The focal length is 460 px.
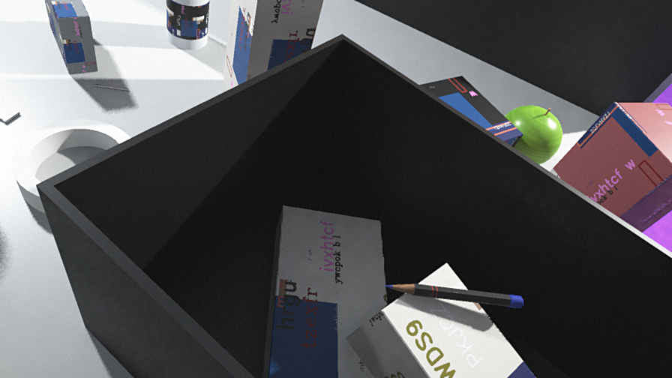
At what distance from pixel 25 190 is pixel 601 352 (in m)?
0.51

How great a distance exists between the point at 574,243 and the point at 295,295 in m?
0.22

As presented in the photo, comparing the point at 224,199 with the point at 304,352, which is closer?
the point at 304,352

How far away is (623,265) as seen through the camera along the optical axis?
338 mm

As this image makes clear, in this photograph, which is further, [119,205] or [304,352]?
[304,352]

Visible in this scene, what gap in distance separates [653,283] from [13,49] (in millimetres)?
659

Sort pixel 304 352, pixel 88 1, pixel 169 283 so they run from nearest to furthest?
pixel 304 352 → pixel 169 283 → pixel 88 1

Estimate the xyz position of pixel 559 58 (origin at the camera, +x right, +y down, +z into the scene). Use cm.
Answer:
(35.9, -20.9, 73.4)

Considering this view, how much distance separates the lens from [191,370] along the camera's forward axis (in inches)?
8.92

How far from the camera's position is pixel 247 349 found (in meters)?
0.37

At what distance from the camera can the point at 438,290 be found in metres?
0.30

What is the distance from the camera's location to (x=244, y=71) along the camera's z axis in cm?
47.0

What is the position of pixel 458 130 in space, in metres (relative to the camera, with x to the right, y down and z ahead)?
(0.098, -0.046, 0.363)

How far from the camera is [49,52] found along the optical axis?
0.52 meters

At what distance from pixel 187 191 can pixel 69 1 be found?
301 mm

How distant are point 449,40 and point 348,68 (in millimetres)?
454

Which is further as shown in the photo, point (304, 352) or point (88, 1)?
point (88, 1)

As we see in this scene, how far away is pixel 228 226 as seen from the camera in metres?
0.43

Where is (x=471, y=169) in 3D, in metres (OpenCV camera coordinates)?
(0.111, -0.016, 0.375)

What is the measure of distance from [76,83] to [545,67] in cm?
68.3

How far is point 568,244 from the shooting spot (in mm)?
356

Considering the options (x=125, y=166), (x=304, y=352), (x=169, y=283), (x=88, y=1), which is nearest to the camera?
(x=125, y=166)

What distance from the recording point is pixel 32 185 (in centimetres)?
38.4
